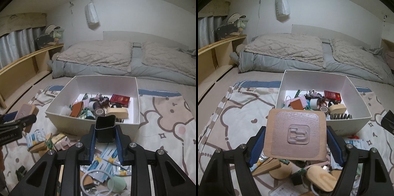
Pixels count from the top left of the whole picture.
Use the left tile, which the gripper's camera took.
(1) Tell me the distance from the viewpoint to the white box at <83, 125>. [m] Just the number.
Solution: 0.261
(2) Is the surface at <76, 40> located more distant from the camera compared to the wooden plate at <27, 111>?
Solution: Yes
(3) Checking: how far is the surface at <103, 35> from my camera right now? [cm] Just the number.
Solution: 94.2
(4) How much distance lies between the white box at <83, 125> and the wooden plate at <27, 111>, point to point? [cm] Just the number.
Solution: 16.0
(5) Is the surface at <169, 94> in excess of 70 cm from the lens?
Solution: No
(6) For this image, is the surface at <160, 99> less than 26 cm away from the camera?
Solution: No
